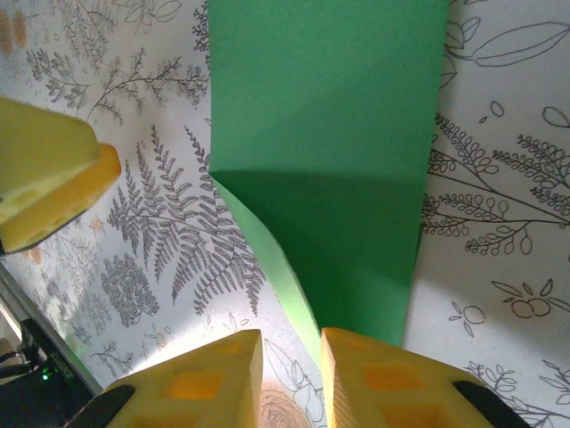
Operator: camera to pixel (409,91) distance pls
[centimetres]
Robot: approx. 10.3 cm
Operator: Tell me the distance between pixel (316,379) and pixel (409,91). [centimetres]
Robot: approx. 11.7 cm
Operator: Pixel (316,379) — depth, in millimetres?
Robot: approx. 145 mm
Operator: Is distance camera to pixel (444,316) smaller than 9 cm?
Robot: no
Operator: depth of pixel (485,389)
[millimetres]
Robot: approx. 61 mm
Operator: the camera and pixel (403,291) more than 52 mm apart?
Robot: yes
